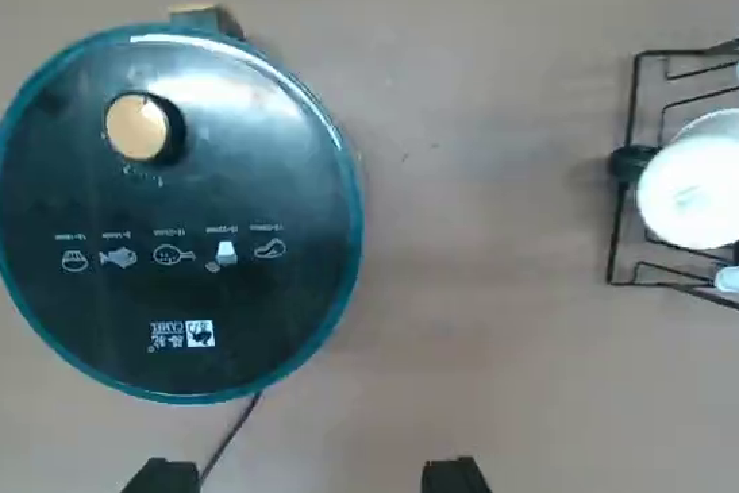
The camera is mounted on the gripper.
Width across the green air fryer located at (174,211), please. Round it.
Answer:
21 centimetres
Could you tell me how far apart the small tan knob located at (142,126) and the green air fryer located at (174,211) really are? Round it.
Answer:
5 centimetres
